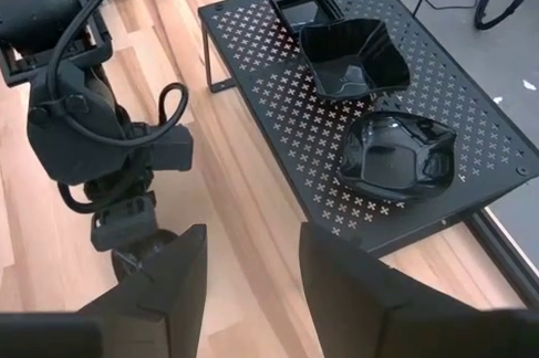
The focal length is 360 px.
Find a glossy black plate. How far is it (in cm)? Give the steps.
Pixel: (397, 165)
Opposite edges: (345, 146), (454, 167)
Size in pixels = √((454 − 345)² + (167 − 146)²) = 111 px
Physical size ≈ 8.9 cm
Distance from the camera = focal length × physical size ÷ size in pixels = 360 × 8.9 ÷ 111 = 28.9 cm
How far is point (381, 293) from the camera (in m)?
0.065
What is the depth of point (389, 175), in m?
0.310
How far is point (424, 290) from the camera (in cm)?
6.6
